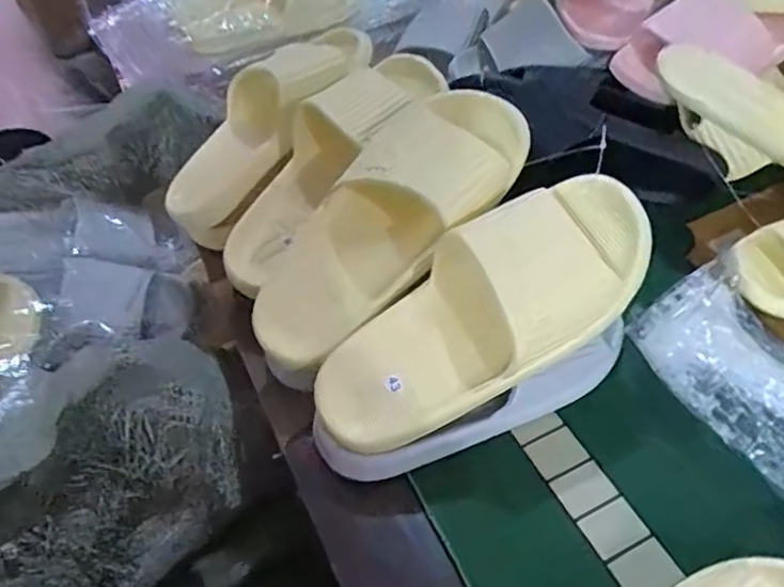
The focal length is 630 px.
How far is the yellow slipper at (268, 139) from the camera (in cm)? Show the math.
Edge pixels: (354, 28), (189, 237)
True span parallel to the image plane ≈ 24.8 cm
Span in pixels = √((354 − 189)² + (237 − 28)²) = 266 px
Depth = focal length × true span ÷ span in pixels = 630 × 24.8 ÷ 266 = 58.7 cm
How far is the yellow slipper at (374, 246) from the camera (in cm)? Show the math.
Edge pixels: (257, 340), (507, 101)
True span parallel to the image plane ≈ 25.9 cm
Span in pixels = √((507 − 257)² + (340 − 101)²) = 346 px
Depth = focal length × true span ÷ span in pixels = 630 × 25.9 ÷ 346 = 47.2 cm
